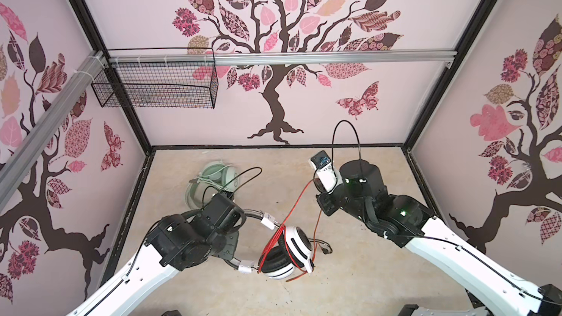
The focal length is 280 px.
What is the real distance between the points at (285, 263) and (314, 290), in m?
0.279
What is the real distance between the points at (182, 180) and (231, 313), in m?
0.549
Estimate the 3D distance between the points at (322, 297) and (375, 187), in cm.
49.4
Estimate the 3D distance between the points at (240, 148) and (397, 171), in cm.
67.6
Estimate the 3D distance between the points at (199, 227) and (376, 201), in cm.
32.9
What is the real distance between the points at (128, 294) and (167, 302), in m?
0.473
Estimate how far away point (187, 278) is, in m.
0.885
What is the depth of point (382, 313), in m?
0.808
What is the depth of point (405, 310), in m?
0.689
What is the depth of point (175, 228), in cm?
45.3
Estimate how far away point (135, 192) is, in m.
1.141
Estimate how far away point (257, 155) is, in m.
1.226
